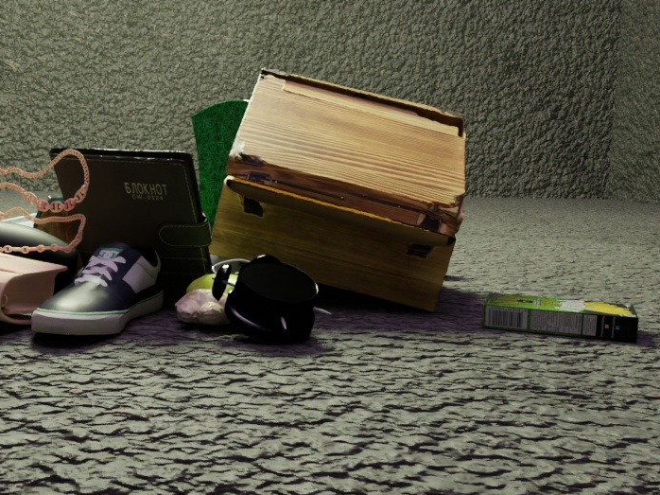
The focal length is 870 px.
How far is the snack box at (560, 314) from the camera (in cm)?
92.4
